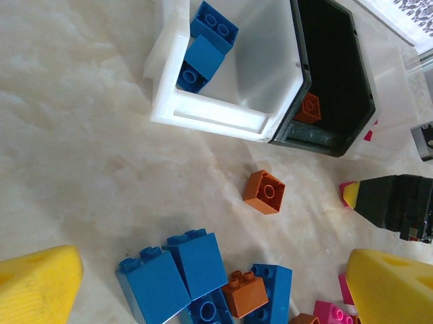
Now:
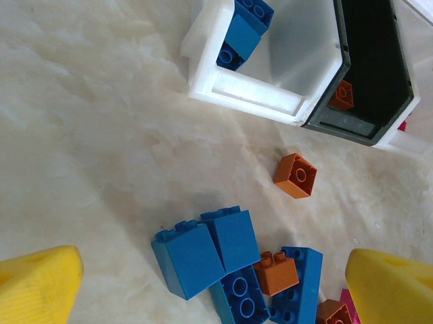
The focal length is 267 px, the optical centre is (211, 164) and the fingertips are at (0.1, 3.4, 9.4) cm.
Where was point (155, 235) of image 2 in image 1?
[119, 264]
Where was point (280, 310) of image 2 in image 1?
out of view
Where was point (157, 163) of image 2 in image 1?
[121, 188]
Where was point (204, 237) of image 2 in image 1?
[168, 265]
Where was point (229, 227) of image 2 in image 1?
[194, 252]
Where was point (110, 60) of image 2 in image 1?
[69, 85]
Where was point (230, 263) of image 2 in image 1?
[196, 289]
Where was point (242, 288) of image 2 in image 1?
[210, 312]
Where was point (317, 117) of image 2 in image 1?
[283, 133]
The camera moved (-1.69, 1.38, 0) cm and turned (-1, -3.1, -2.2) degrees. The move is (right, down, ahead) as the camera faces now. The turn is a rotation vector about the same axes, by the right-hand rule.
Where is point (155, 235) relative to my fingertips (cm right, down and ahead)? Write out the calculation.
In image 1: (119, 264)
Lens distortion: small
Without the rotation = (119, 264) rotated by (1, 3.1, 2.2) degrees = (132, 254)
Disparity in x = 132 − 155 = -23 px
Pixels from centre = 132 − 211 = -79 px
Depth = (focal length × move right − pixels from centre × move ahead) / disparity = (267 × (-1.69) − (-79) × 0) / (-23) = (-451.23 − 0) / (-23) = -451.23 / (-23) = 19.6 cm
Right of the camera = (x − centre x) × depth / focal length = (155 − 211) × 19.6 / 267 = -4.1 cm
Down from the camera = (y − centre y) × depth / focal length = (235 − 164) × 19.6 / 267 = 5.2 cm
From the fingertips = (right, down, depth) − fingertips = (-4.1, 5.2, 19.6) − (0.1, 3.4, 9.4) = (-4.2, 1.8, 10.2) cm
Would the fingertips close on that exact spot? no
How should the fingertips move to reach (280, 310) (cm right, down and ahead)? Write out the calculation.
In image 1: out of view, so can't triangulate
Depth by eye ≈ 21.7 cm
Right of the camera = (x − centre x) × depth / focal length = (280 − 211) × 21.7 / 267 = 5.6 cm
Down from the camera = (y − centre y) × depth / focal length = (310 − 164) × 21.7 / 267 = 11.9 cm
From the fingertips = (right, down, depth) − fingertips = (5.6, 11.9, 21.7) − (0.1, 3.4, 9.4) = (5.5, 8.5, 12.3) cm
Would the fingertips close on that exact spot? no
